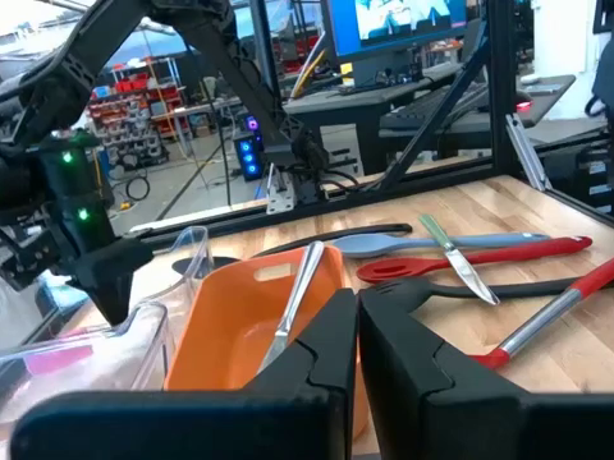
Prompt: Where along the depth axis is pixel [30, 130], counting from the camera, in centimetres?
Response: 36.5 cm.

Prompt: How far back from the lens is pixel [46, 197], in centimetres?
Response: 36.5 cm.

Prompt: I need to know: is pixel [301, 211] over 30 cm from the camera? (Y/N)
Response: Y.

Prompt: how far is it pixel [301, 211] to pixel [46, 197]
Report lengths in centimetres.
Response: 39.4 cm.

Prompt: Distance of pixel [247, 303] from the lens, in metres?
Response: 0.426 m.

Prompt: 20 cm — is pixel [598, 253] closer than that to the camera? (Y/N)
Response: N.

